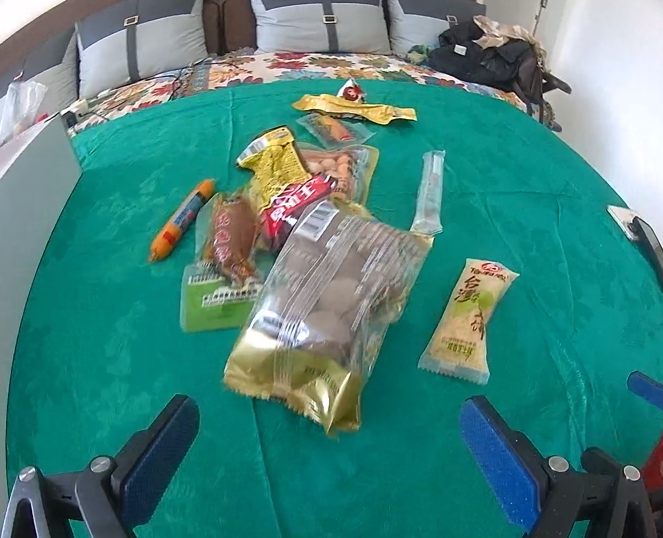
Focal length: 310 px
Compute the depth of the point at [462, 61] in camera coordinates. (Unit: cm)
97.5 centimeters
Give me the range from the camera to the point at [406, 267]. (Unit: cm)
16.0 centimeters
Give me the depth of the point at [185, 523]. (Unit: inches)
4.2 inches
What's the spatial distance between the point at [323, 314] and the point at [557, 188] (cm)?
42.1 centimeters
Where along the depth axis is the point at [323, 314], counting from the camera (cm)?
14.2 centimeters
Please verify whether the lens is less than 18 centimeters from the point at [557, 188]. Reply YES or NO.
NO
